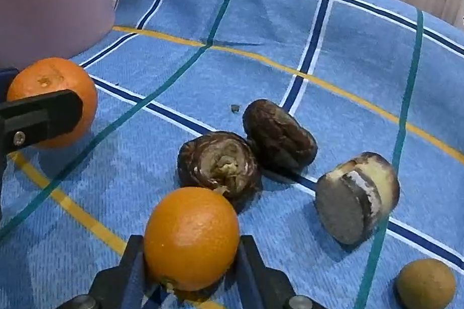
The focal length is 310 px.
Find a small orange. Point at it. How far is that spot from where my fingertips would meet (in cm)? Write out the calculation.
Where the fingertips would meet: pixel (191, 249), depth ≈ 12.9 cm
Small orange: pixel (190, 239), depth ≈ 10.0 cm
Ahead = object depth − fingertip depth = 10.0 − 12.9 = -2.9 cm
Right of the fingertips ≈ 0.0 cm
Down from the fingertips ≈ -1.2 cm
Total distance = √(ahead² + right² + down²) = √((-2.9)² + 0.0² + (-1.2)²) = 3.1 cm
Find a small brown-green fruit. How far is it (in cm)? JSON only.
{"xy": [426, 287], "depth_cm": 9.2}
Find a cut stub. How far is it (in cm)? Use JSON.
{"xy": [356, 198], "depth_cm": 10.9}
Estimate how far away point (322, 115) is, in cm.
17.7
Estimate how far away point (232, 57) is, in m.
0.212
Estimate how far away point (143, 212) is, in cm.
14.1
